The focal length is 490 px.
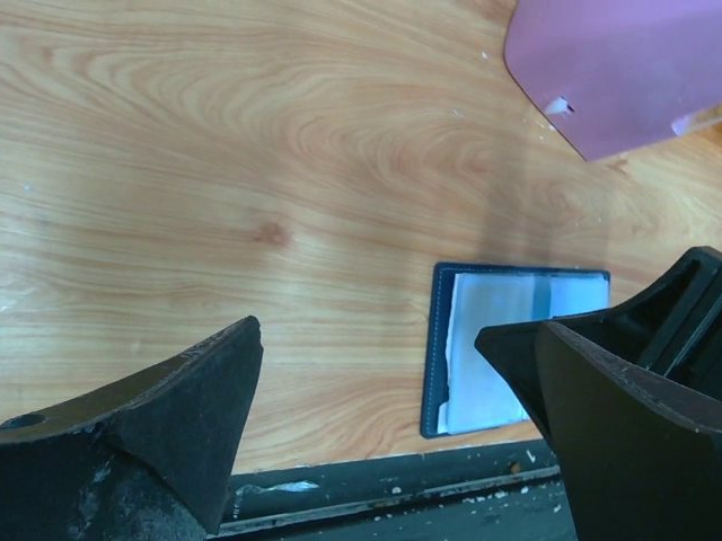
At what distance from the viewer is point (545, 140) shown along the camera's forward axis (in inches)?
12.06

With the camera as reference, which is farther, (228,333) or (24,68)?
(24,68)

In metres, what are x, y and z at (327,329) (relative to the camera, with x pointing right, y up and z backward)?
(-0.016, -0.030, -0.250)

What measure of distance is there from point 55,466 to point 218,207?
16.6cm

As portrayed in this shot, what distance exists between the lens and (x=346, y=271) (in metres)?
0.251

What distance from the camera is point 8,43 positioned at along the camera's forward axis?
183mm

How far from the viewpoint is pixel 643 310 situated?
0.173 meters

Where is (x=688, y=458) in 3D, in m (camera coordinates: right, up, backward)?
(0.049, -0.028, -0.068)

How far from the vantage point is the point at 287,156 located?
9.12 inches

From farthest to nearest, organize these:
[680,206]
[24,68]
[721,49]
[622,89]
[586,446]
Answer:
1. [680,206]
2. [622,89]
3. [721,49]
4. [24,68]
5. [586,446]

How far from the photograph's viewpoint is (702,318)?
0.502 feet

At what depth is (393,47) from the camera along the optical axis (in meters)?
0.251

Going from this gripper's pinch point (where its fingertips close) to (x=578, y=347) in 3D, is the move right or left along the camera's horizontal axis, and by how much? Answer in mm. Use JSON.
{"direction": "right", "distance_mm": 41}

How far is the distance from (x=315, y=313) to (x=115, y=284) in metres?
0.088

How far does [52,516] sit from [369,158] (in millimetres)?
211

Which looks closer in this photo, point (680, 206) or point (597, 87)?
point (597, 87)

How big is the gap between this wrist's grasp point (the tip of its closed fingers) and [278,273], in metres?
0.101

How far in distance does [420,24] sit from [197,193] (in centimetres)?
14.6

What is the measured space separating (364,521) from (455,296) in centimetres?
13.7

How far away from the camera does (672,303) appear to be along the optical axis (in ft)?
0.545

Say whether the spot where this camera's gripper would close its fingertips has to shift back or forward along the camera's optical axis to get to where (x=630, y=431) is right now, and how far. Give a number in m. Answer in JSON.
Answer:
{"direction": "back", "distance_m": 0.063}

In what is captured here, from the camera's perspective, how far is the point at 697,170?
393 mm

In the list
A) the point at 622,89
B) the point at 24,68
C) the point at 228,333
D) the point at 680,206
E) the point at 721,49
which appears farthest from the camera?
the point at 680,206

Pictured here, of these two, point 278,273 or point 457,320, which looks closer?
point 278,273

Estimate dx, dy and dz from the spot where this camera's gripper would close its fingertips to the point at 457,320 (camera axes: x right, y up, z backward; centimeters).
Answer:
(4.4, -1.0, -12.9)

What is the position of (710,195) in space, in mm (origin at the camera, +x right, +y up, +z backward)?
(310, 67, -406)
